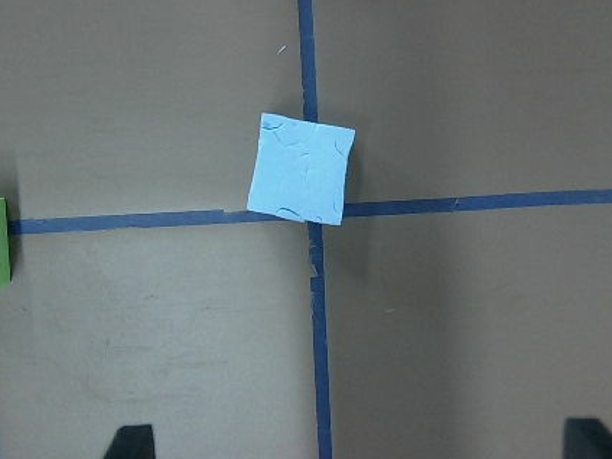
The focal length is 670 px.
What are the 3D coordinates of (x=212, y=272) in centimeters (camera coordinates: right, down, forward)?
(-6.6, 3.0, 47.5)

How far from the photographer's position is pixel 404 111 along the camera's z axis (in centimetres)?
46.4

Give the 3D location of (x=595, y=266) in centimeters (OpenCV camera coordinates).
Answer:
(20.7, 2.6, 48.2)

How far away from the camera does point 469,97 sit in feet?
1.52

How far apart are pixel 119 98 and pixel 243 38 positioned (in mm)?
95

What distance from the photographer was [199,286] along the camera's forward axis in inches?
18.73

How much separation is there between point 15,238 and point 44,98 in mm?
100

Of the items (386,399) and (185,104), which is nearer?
(185,104)

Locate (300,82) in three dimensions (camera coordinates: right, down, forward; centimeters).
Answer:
(-0.4, -10.2, 45.9)

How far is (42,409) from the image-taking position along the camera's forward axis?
484 millimetres

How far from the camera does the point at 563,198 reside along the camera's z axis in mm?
475

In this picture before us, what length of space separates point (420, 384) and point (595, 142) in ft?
0.70

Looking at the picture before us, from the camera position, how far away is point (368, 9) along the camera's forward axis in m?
0.45

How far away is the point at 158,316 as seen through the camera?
0.48m

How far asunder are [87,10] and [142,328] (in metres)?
0.22

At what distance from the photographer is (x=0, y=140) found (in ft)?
1.50

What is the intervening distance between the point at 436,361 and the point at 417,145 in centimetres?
15.6

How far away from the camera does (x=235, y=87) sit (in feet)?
1.50

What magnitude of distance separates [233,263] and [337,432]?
5.69 inches
